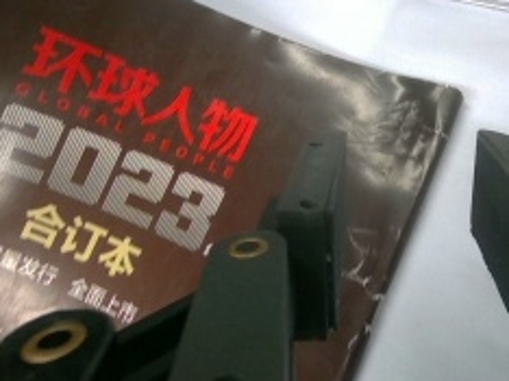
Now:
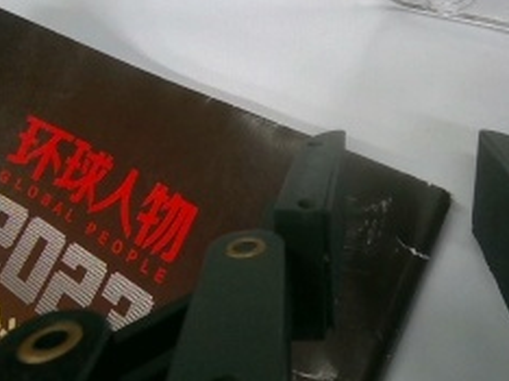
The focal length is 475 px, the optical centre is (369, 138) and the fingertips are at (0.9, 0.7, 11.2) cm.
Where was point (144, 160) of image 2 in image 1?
[194, 78]
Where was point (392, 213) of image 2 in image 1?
[418, 111]
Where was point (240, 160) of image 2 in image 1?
[291, 80]
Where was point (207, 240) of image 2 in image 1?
[270, 144]
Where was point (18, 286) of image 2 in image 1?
[75, 189]
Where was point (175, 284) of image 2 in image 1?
[241, 178]
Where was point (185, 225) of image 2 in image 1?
[248, 132]
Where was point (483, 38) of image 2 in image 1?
[477, 13]
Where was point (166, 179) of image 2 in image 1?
[222, 96]
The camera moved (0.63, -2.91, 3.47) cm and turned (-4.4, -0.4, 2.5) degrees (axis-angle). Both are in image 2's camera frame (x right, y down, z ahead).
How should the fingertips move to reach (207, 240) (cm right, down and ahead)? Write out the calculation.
Same point in image 1: (270, 144)
Lens distortion: small
Without the rotation = (270, 144) rotated by (4.4, 0.4, -2.5) degrees = (273, 112)
Parallax in y = 112 - 240 = -128 px
Pixels from centre = 112 - 138 = -26 px
Depth = (focal length * move down - pixels from centre * move ahead) / parallax = (475 * (-2.91) - (-26) * 3.47) / (-128) = (-1382.25 - (-90.22)) / (-128) = -1292.03 / (-128) = 10.1 cm
Right of the camera = (x - centre x) * depth / focal length = (207 - 369) * 10.1 / 475 = -3.4 cm
Down from the camera = (y - centre y) * depth / focal length = (240 - 138) * 10.1 / 475 = 2.2 cm
Offset = (right, down, depth) - fingertips = (-3.4, 2.2, 10.1) - (0.9, 0.7, 11.2) = (-4.3, 1.5, -1.1) cm
Would closing now pinch that exact spot? maybe
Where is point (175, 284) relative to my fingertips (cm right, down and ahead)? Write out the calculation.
Same point in image 1: (241, 178)
Lens distortion: small
Without the rotation = (241, 178) rotated by (4.4, 0.4, -2.5) degrees = (246, 147)
Parallax in y = 147 - 284 = -137 px
Pixels from centre = 147 - 138 = 9 px
Depth = (focal length * move down - pixels from centre * move ahead) / parallax = (475 * (-2.91) - 9 * 3.47) / (-137) = (-1382.25 - 31.23) / (-137) = -1413.48 / (-137) = 10.3 cm
Right of the camera = (x - centre x) * depth / focal length = (175 - 369) * 10.3 / 475 = -4.2 cm
Down from the camera = (y - centre y) * depth / focal length = (284 - 138) * 10.3 / 475 = 3.2 cm
Offset = (right, down, depth) - fingertips = (-4.2, 3.2, 10.3) - (0.9, 0.7, 11.2) = (-5.1, 2.5, -0.9) cm
Would closing now pinch that exact spot? no
